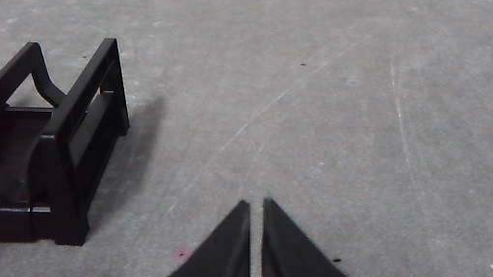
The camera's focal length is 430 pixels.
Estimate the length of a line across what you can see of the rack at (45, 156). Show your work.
True size ≈ 13.3 cm
Edges: (34, 42), (34, 240)
Apparent size = 240 - 42 = 198 px
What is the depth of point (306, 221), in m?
0.276
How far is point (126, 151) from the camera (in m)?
0.326
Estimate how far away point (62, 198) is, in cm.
23.5
